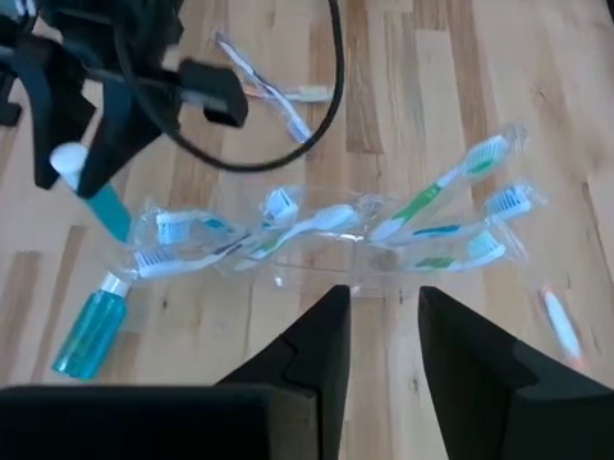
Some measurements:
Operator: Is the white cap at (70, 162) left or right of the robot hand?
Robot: left
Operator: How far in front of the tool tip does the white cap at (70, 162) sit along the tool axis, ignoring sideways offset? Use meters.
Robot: 0.155 m
